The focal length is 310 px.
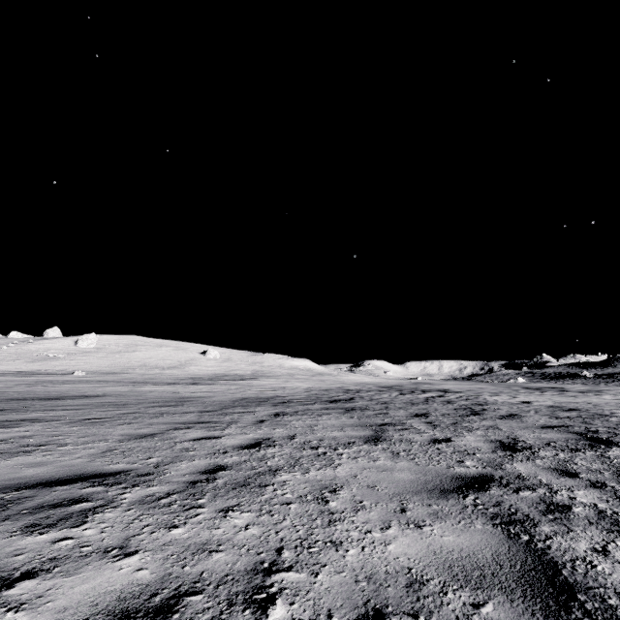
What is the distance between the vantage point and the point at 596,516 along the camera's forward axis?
2480 mm

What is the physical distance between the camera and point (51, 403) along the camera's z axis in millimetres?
11305

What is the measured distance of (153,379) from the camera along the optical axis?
3447cm

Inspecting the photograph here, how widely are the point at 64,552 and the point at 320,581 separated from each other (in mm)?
1527

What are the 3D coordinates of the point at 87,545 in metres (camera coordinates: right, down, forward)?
(-1.38, 1.46, 1.92)

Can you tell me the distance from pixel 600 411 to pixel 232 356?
239ft

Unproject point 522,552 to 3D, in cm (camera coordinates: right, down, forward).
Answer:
(133, 152, 194)

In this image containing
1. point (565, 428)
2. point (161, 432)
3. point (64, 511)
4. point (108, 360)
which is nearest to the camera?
point (64, 511)

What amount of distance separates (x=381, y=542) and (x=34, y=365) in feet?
195

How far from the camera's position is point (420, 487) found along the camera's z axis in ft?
10.2

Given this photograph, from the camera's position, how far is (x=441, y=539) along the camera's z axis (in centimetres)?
210

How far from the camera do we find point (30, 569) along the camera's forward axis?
168 cm

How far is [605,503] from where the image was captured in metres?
2.76

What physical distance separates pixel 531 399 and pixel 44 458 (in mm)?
20144

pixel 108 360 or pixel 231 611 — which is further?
pixel 108 360

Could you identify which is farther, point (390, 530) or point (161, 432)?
point (161, 432)

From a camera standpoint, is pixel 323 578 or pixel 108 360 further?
pixel 108 360

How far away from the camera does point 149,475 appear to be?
335 cm

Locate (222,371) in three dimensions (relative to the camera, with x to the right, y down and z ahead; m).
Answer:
(-15.78, 11.08, 55.81)

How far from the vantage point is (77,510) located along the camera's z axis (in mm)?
2438

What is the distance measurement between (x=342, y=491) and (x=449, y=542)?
3.64 feet

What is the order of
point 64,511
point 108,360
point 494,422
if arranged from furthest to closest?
point 108,360 > point 494,422 > point 64,511

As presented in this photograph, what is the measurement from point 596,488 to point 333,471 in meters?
2.67
